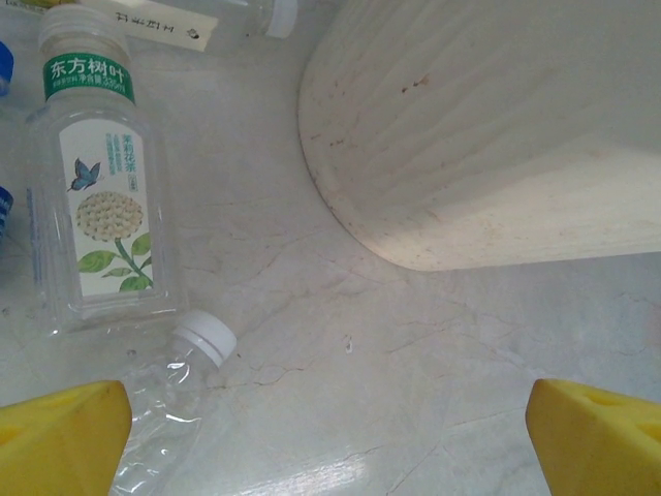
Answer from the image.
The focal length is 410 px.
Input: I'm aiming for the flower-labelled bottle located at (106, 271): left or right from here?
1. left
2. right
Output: 1.
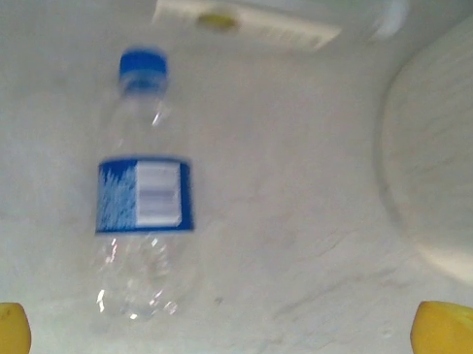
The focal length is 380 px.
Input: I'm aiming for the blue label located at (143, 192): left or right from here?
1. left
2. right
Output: 1.
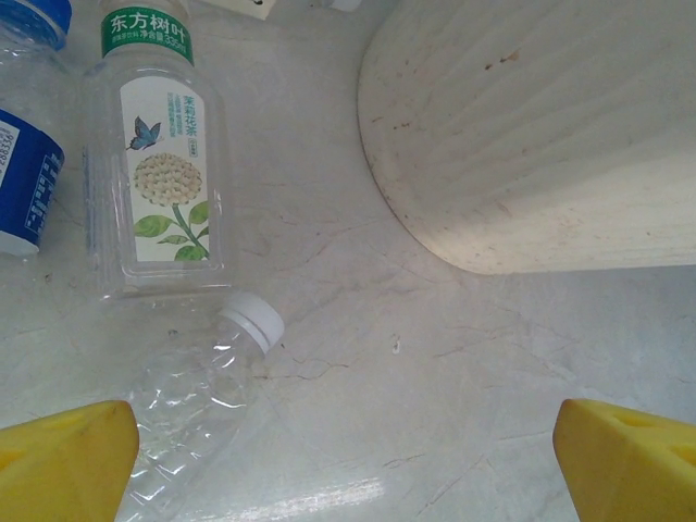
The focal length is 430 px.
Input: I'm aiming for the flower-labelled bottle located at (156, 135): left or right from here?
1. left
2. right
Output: 1.
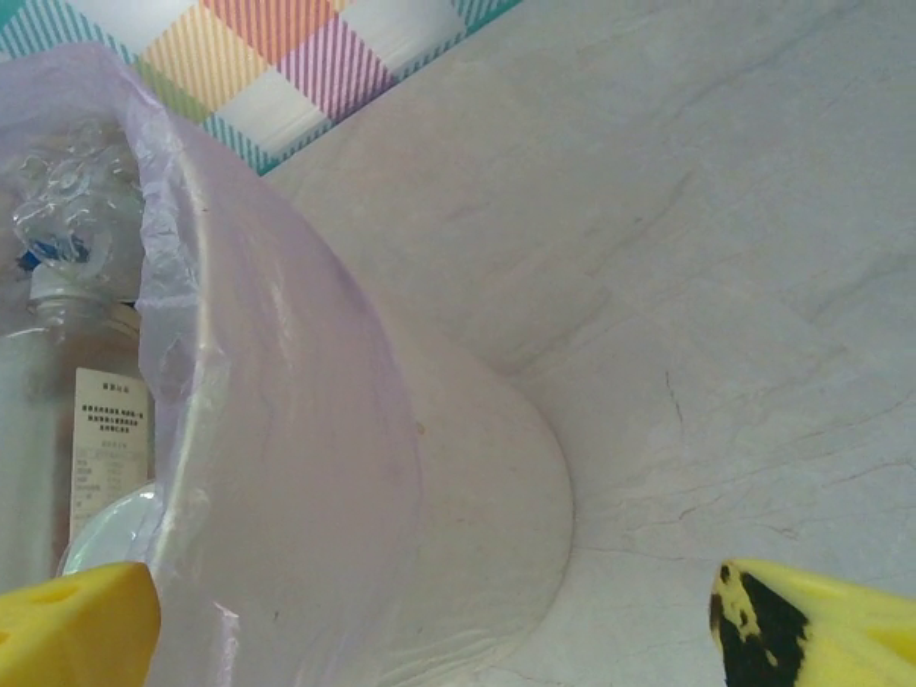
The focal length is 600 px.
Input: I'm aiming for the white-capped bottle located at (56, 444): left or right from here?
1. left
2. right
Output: 1.
